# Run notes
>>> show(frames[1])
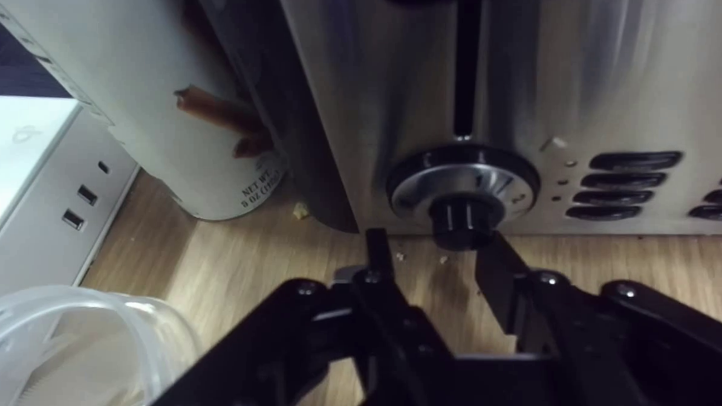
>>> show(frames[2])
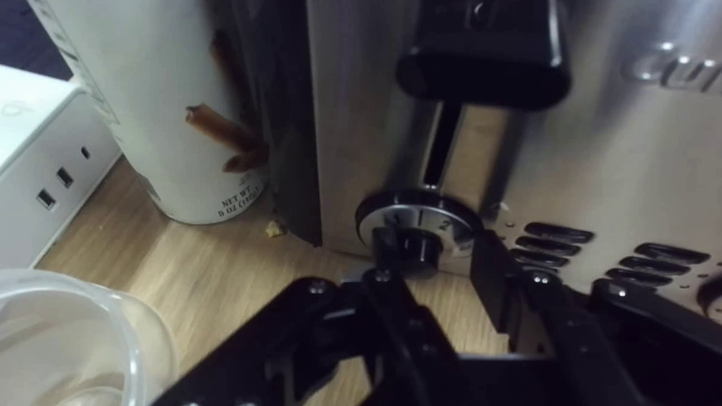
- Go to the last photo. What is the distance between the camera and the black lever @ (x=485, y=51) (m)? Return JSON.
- {"result_m": 0.084}
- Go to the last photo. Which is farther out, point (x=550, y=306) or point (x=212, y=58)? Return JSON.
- {"result": "point (x=212, y=58)"}
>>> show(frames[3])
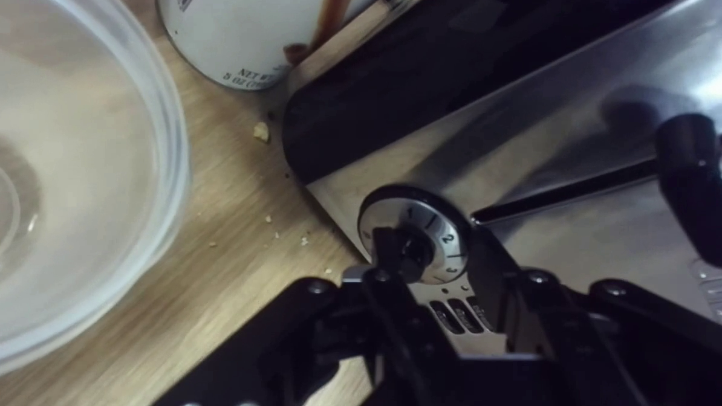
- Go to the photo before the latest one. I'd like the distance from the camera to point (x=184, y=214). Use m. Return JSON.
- {"result_m": 0.223}
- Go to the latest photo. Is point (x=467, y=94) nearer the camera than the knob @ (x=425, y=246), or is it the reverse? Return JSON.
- {"result": "point (x=467, y=94)"}
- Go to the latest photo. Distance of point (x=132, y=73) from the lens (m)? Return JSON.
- {"result_m": 0.108}
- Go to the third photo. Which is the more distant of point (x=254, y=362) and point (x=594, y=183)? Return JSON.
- {"result": "point (x=594, y=183)"}
